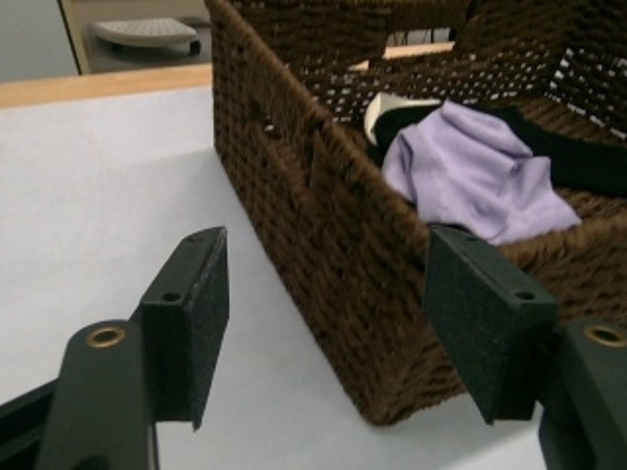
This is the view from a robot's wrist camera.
From the camera, how far is the spot at pixel (580, 118)?
A) 82.1cm B) 45.6cm
B)
From the camera, how far is the spot at pixel (424, 204)?
A) 52.9cm B) 29.4cm
B)
From the camera, how far is the spot at pixel (408, 324)?
A) 15.4cm B) 27.2cm
A)
From the camera, how far is the spot at pixel (463, 110)?
A) 35.8cm B) 21.1cm
A)
From the camera, how far is the spot at pixel (285, 122)?
A) 20.5cm B) 32.0cm C) 8.4cm D) 13.1cm
A)
From the camera, how far is the spot at pixel (457, 57)?
A) 40.3cm B) 15.1cm C) 24.7cm
A)
